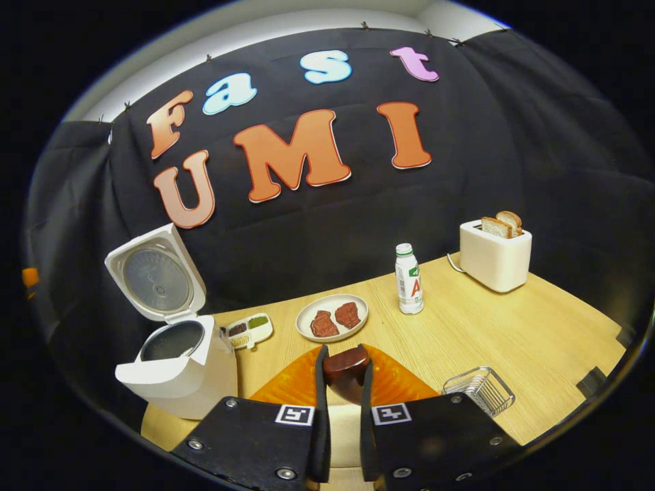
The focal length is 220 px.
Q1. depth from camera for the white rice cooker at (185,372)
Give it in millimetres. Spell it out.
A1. two hundred sixteen millimetres

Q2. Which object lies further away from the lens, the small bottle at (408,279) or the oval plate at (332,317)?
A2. the oval plate

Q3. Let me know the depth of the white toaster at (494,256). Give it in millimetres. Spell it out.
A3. four hundred six millimetres

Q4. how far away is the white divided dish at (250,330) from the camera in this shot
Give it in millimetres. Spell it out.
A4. five hundred forty-three millimetres

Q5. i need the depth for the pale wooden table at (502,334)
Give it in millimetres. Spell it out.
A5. two hundred ninety-one millimetres

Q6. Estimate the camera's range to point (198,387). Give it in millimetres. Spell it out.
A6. two hundred twenty-three millimetres

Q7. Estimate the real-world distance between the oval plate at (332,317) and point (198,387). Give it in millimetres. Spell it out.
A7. three hundred ninety-eight millimetres

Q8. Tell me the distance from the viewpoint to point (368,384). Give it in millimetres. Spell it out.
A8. eighty-six millimetres

